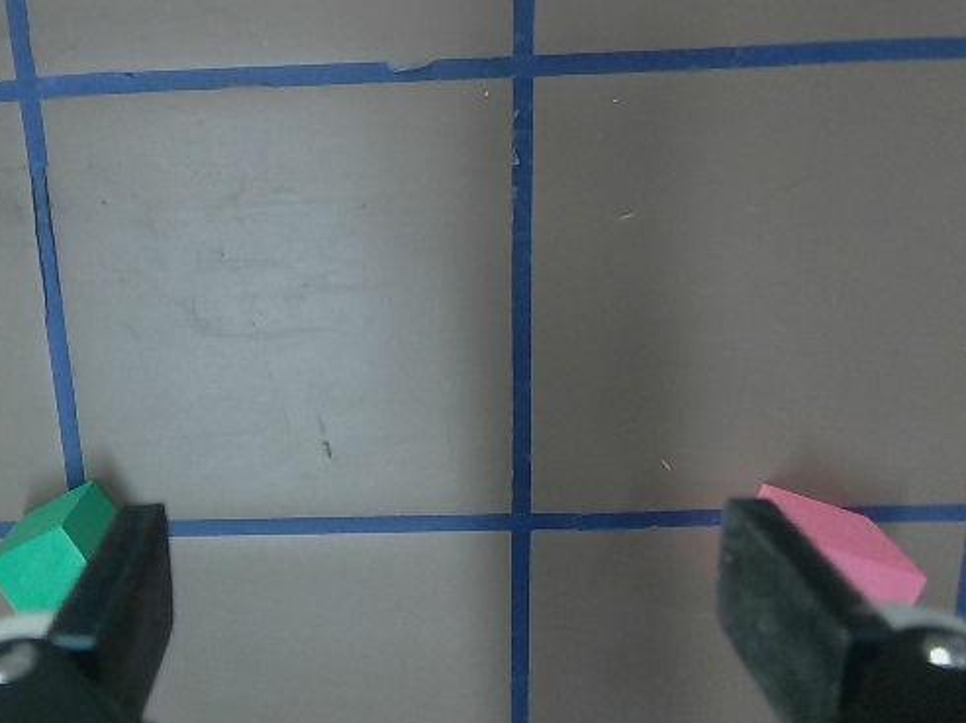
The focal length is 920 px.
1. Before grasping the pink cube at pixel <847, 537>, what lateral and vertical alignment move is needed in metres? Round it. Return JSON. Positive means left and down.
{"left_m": -0.21, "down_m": 0.13}
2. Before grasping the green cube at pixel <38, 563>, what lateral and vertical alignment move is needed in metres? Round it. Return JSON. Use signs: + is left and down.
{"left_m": 0.18, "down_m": 0.15}
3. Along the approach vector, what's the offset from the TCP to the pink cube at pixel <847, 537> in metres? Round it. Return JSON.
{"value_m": 0.27}
